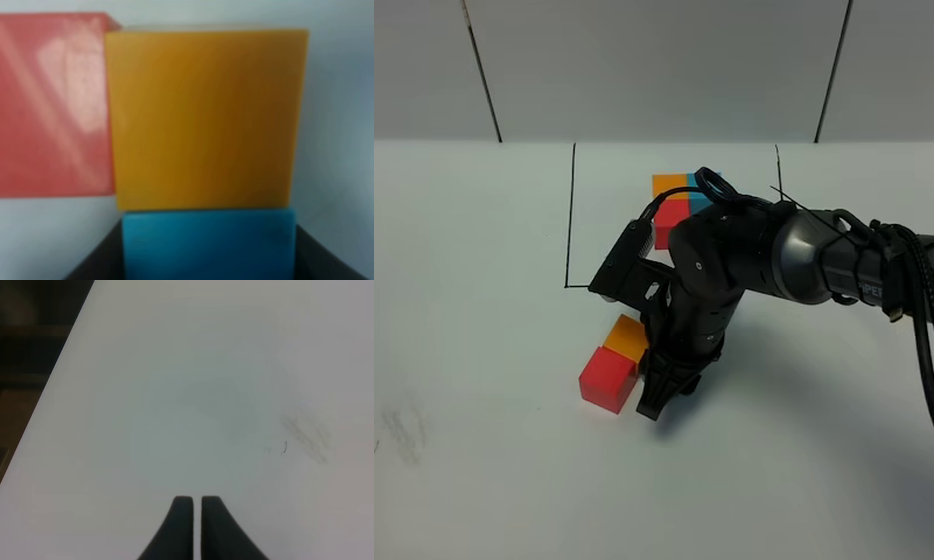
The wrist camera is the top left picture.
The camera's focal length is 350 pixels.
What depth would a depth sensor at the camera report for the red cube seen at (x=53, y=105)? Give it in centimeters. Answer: about 8.8 cm
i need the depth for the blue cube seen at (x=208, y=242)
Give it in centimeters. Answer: about 9.3 cm
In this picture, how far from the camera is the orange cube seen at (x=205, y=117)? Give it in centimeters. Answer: about 8.7 cm
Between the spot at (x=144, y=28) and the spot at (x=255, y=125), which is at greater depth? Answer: the spot at (x=144, y=28)
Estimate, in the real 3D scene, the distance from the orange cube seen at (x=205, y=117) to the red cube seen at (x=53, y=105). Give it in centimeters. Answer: about 3.8 cm
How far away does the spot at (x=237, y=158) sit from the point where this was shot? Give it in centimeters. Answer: about 8.9 cm
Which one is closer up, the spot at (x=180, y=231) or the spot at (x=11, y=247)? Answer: the spot at (x=180, y=231)
